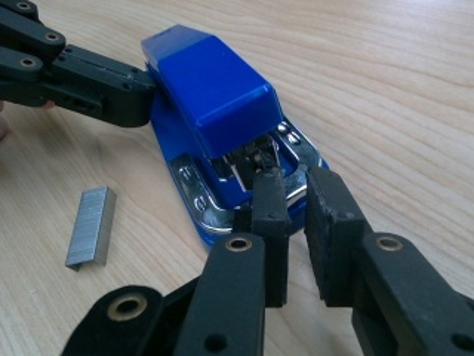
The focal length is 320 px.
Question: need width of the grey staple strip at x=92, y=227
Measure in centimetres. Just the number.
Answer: 1.5

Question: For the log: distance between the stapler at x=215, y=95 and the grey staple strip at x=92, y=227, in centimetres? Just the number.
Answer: 8.8

